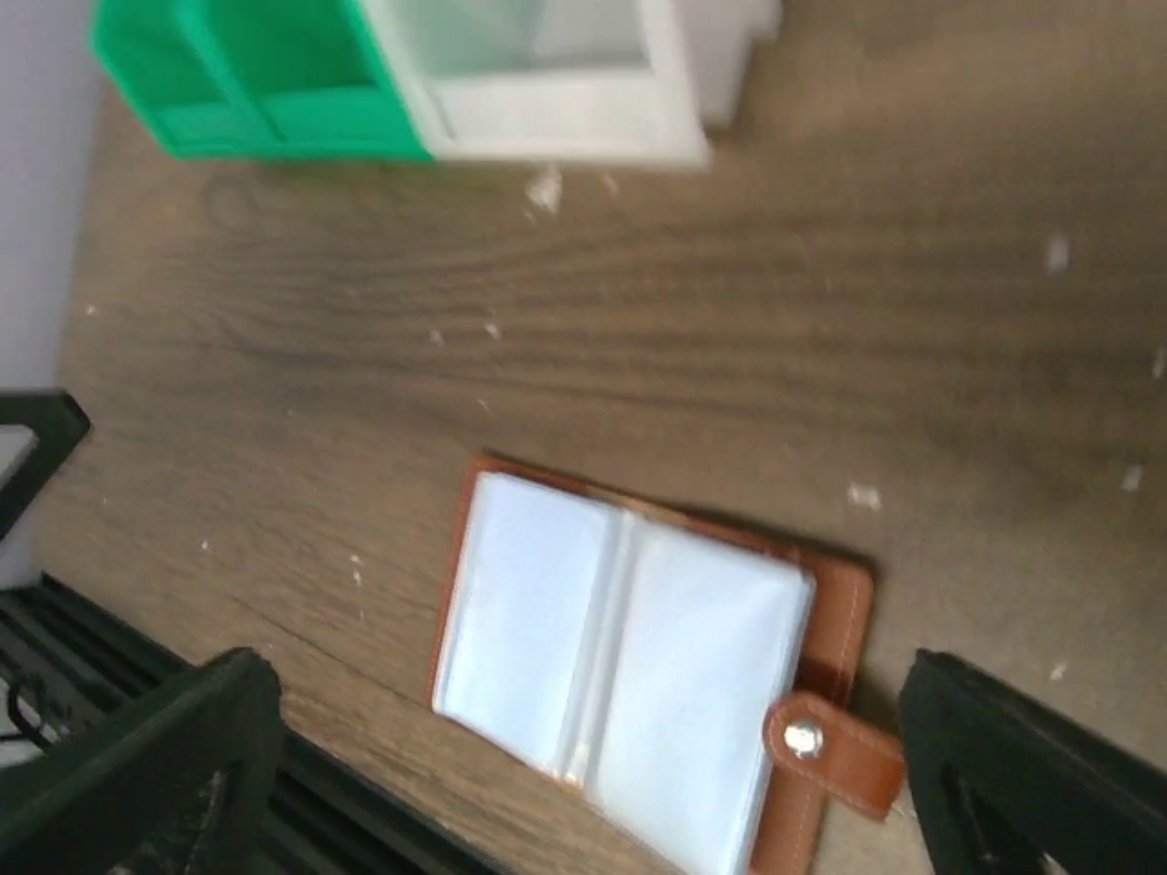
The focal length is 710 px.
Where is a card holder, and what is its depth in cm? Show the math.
Position in the image: (586, 620)
Opposite edges: (625, 828), (716, 524)
Apparent size = sqrt((716 - 625)^2 + (828 - 524)^2) = 317 px
True size ≈ 9.6 cm
Depth = focal length * true size / apparent size = 710 * 9.6 / 317 = 21.5 cm
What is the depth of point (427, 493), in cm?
30.4
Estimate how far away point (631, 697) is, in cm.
21.8
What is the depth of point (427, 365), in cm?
31.1
